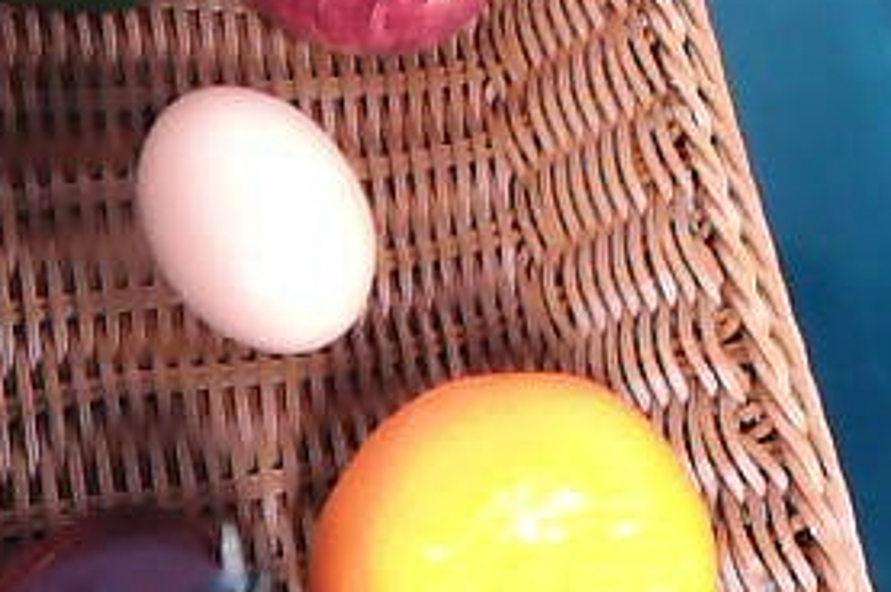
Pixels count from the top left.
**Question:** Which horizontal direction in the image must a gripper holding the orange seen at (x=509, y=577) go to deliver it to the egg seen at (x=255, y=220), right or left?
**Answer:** left

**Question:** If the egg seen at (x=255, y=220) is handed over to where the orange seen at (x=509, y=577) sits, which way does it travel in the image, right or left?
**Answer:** right

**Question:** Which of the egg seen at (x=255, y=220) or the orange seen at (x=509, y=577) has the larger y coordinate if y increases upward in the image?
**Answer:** the egg

